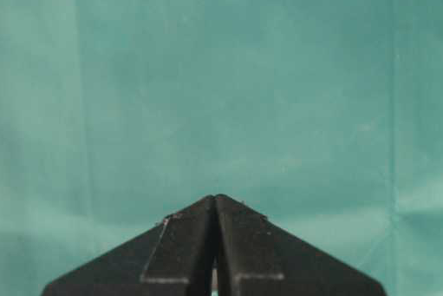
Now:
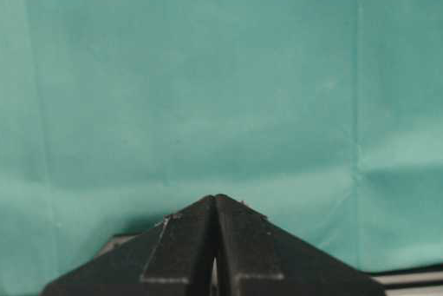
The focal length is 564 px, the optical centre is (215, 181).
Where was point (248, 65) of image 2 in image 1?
[286, 108]
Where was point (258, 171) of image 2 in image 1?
[295, 211]
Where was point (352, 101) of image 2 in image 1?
[389, 144]
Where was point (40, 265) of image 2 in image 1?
out of view
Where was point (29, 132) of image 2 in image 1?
[76, 168]
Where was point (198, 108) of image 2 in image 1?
[237, 149]
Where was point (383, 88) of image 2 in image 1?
[420, 131]
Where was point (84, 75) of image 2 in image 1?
[129, 115]
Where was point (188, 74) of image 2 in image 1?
[228, 115]
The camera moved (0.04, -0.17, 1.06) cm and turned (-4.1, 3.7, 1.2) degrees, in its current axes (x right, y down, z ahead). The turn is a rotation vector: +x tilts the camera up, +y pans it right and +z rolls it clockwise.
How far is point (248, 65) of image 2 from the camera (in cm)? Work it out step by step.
Same point in image 1: (286, 108)
Lens distortion: small
Corrected for the turn = (286, 108) rotated by (4.1, -3.7, -1.2) degrees = (248, 66)
Shift in y = 66 - 65 = 1 px, too small to triangulate
Depth: about 39.1 cm
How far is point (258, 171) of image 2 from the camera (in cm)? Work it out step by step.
Same point in image 1: (295, 211)
Lens distortion: small
Corrected for the turn = (295, 211) rotated by (4.1, -3.7, -1.2) degrees = (258, 169)
Shift in y = 169 - 171 = -2 px, too small to triangulate
Depth: about 41.5 cm
